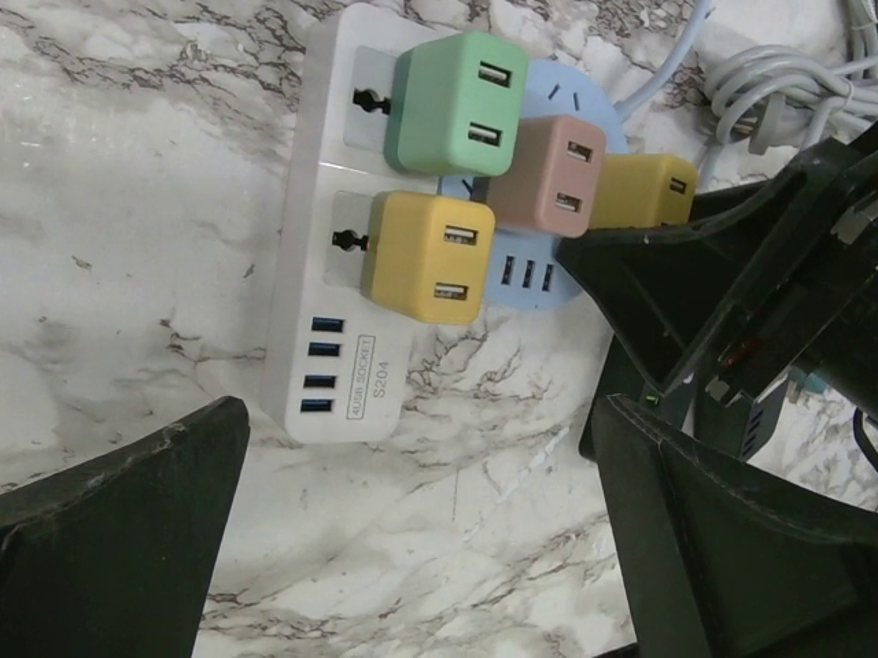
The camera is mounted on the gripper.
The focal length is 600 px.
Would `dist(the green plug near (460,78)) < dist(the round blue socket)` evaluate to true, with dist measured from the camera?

yes

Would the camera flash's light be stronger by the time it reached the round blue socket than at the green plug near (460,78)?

no

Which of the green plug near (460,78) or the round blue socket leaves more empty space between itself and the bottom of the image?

the green plug

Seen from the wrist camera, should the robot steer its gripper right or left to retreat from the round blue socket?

left

